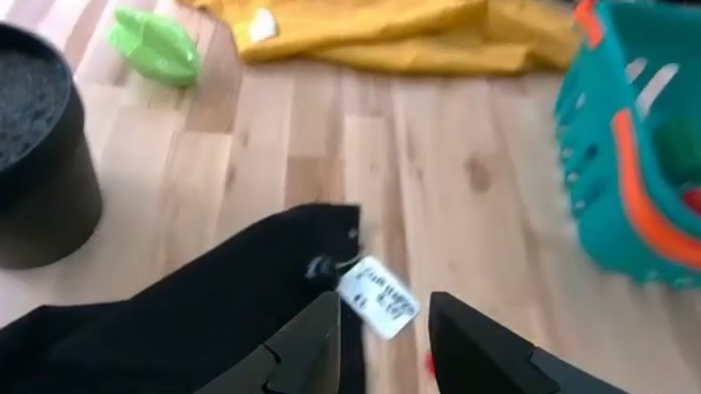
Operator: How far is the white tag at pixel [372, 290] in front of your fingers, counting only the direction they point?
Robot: 153 millimeters or so.
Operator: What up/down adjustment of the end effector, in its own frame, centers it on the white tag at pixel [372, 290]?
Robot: Move 70 millimeters down.
